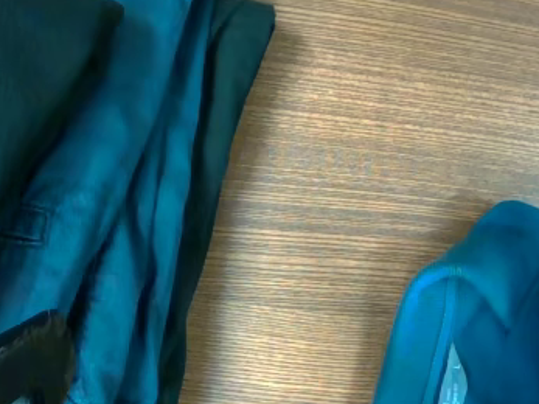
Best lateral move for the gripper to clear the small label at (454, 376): left.
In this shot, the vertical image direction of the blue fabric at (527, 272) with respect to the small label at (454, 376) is up.
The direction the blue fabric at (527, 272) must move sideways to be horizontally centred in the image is left.
